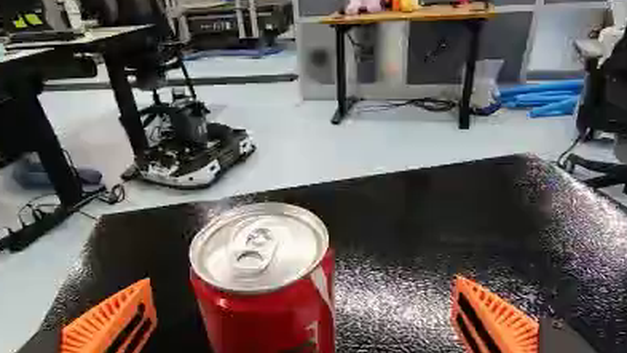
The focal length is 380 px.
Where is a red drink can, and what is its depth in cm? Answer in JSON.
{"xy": [265, 342], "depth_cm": 14.6}
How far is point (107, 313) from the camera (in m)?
0.148
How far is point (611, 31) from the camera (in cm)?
191.9
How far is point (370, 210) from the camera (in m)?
0.354
